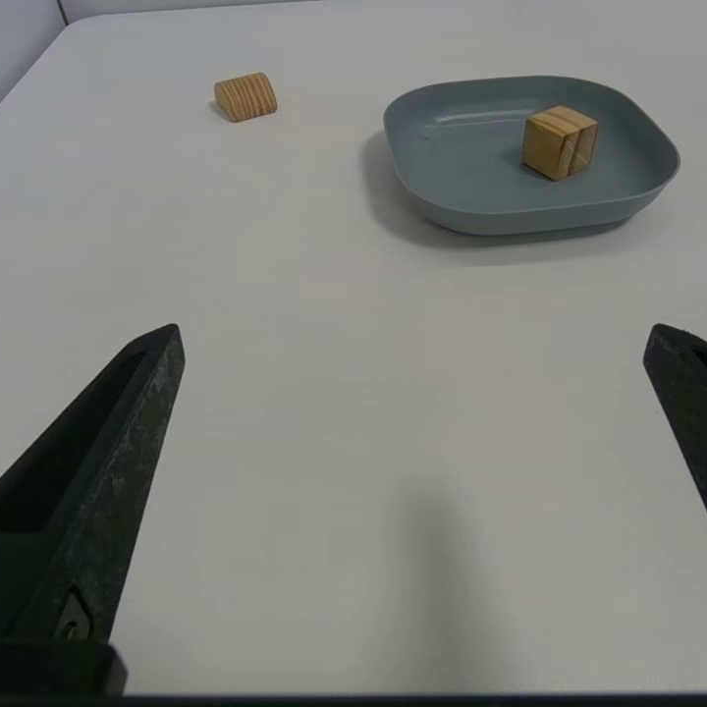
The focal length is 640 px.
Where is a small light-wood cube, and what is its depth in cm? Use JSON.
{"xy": [561, 131], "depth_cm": 30.6}
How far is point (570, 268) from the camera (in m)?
0.277
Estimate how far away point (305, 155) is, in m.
0.363
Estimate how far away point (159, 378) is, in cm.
10.7
